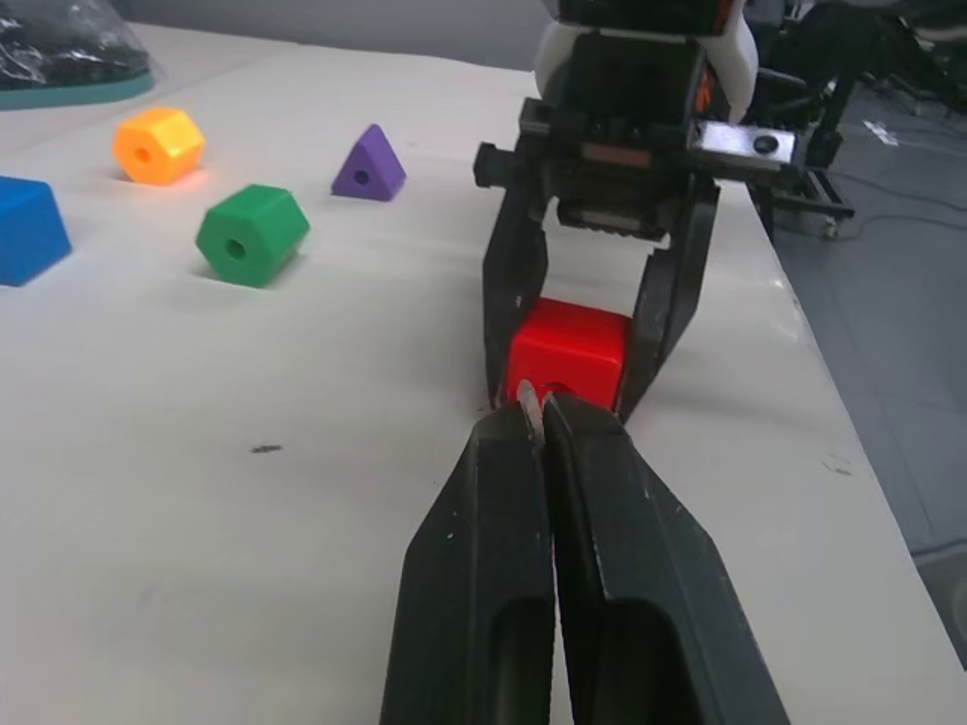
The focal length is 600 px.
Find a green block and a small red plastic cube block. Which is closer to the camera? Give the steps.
Green block: at (250, 234), depth ≈ 20.7 cm
Small red plastic cube block: at (568, 346), depth ≈ 15.7 cm
Compare the depths: 15.7 < 20.7
Closer: small red plastic cube block
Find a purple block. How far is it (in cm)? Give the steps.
Position in the image: (370, 174)
Opposite edges: (350, 156), (401, 185)
Size in the image = √((401 − 350)² + (185 − 156)²) = 59 px
Physical size ≈ 2.9 cm
Distance from the camera = focal length × physical size / size in the image = 600 × 2.9 / 59 = 29.5 cm
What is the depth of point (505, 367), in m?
0.165
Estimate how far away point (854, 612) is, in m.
0.133
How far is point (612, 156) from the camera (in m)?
0.166
